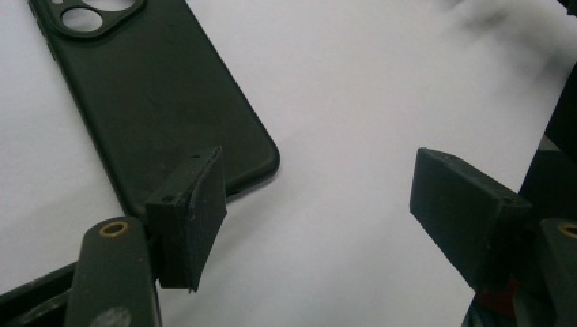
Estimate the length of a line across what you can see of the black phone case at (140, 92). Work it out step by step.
True span ≈ 7.5 cm
Opposite edges: (85, 119), (218, 57)
Span in the image = sqrt((218 - 85)^2 + (119 - 57)^2) = 147 px
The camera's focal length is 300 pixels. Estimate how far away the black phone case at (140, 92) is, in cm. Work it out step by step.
Distance from the camera = focal length * true span / span in the image = 300 * 7.5 / 147 = 15.3 cm
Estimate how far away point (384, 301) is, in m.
0.15
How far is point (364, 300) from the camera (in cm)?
14.9
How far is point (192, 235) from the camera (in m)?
0.07
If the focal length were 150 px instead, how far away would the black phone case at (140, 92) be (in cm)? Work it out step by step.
Distance from the camera = focal length * true span / span in the image = 150 * 7.5 / 147 = 7.7 cm
